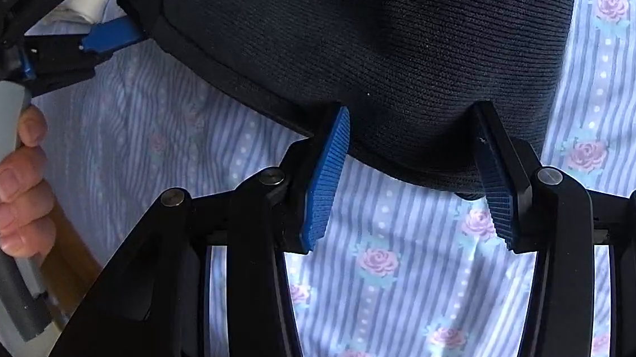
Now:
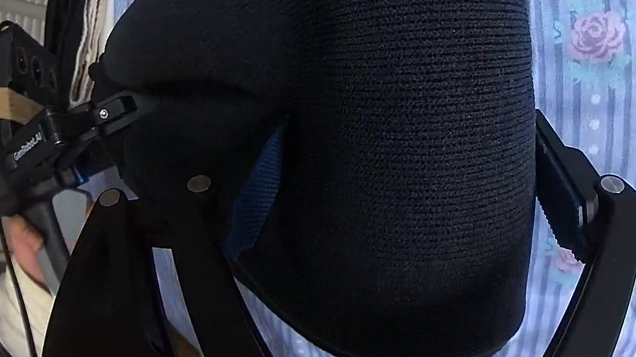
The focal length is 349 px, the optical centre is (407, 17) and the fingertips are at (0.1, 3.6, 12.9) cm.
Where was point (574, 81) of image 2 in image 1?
[596, 28]
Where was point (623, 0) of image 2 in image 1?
out of view
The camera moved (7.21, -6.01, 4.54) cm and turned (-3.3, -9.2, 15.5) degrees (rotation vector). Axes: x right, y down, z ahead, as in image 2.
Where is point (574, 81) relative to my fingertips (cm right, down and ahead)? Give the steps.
In image 1: (596, 28)
Lens distortion: too large to triangulate
Depth ≈ 11.4 cm
Right of the camera ≈ 6.0 cm
Down from the camera ≈ 2.3 cm
From the fingertips = (right, down, depth) − fingertips = (6.0, 2.3, 11.4) − (0.1, 3.6, 12.9) = (5.9, -1.3, -1.5) cm
Between the fingers? no
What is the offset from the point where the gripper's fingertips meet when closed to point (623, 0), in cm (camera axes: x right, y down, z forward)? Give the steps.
In image 1: out of view, so can't triangulate
Depth ≈ 11.0 cm
Right of the camera ≈ 7.9 cm
Down from the camera ≈ -0.6 cm
From the fingertips = (right, down, depth) − fingertips = (7.9, -0.6, 11.0) − (0.1, 3.6, 12.9) = (7.8, -4.2, -1.9) cm
Between the fingers? no
